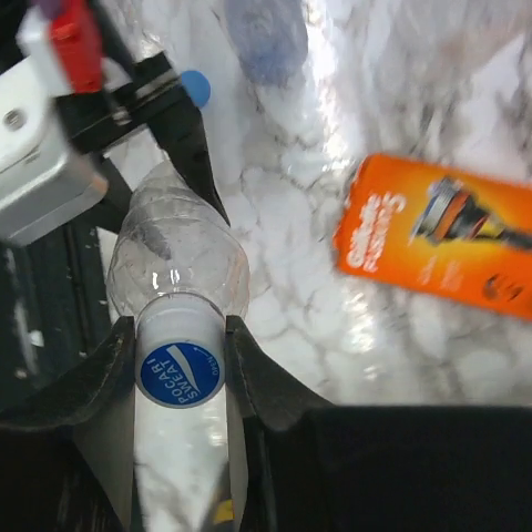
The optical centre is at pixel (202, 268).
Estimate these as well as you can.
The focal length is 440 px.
Operator: I need the 3D location of the bottle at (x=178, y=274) in the camera's coordinate frame (x right, y down, z forward). What is it in cm?
Robot: (-0.9, 0.2, 15.9)
